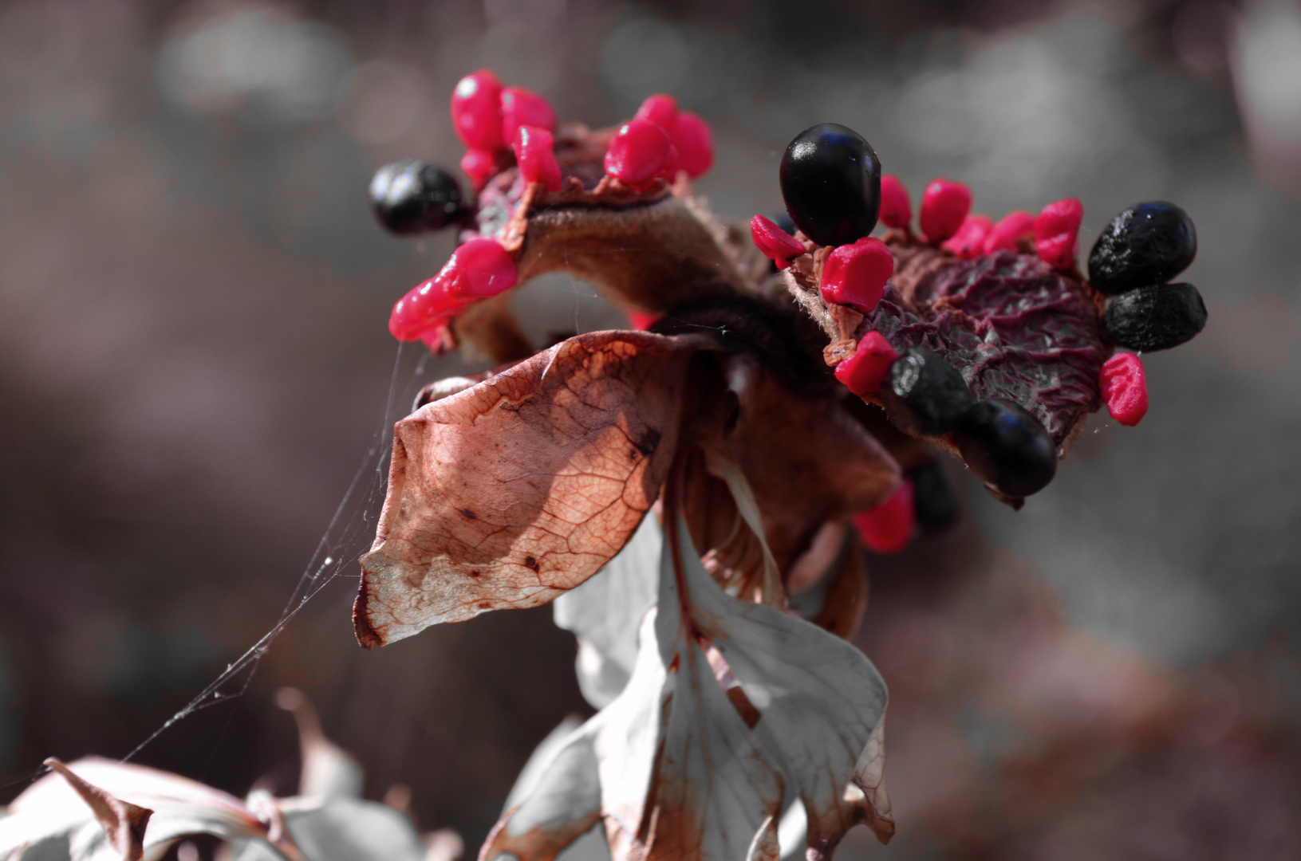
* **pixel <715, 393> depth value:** 7.6 centimeters.
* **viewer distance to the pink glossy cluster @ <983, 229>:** 7.8 centimeters.
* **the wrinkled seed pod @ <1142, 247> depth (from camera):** 6.5 centimeters.
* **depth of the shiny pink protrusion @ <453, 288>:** 6.8 centimeters.
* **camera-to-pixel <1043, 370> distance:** 6.5 centimeters.
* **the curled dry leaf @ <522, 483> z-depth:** 6.4 centimeters.
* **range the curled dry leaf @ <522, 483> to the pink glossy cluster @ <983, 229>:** 4.3 centimeters.
